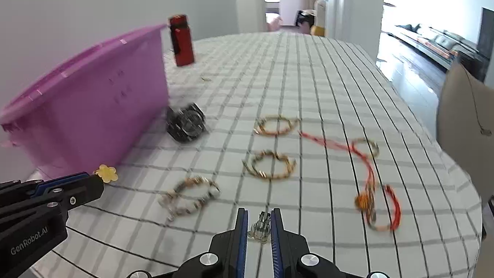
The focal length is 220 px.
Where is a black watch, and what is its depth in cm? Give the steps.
Position in the image: (186, 126)
Opposite edges: (183, 108), (188, 142)
Apparent span = sqrt((188 - 183)^2 + (142 - 108)^2) = 34 px
Actual span: about 5.6 cm
Distance from the camera = focal length * actual span / apparent span = 220 * 5.6 / 34 = 36.2 cm
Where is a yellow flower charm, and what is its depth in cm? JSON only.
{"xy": [106, 172], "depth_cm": 16.0}
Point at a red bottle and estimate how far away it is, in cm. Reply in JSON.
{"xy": [178, 23], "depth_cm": 59.2}
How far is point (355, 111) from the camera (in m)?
0.423
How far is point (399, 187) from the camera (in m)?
0.274
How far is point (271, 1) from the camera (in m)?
4.779
